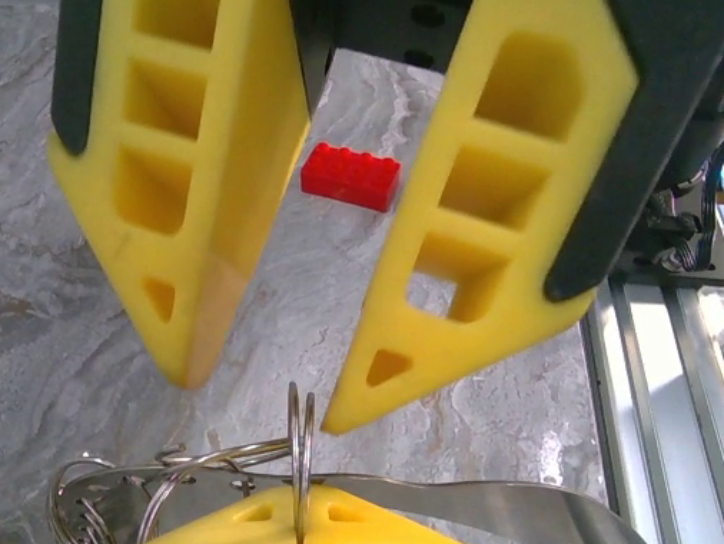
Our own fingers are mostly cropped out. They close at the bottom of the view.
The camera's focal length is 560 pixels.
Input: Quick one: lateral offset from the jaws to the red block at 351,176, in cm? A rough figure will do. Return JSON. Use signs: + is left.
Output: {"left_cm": -4}
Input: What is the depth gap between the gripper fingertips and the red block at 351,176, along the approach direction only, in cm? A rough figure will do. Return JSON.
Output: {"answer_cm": 32}
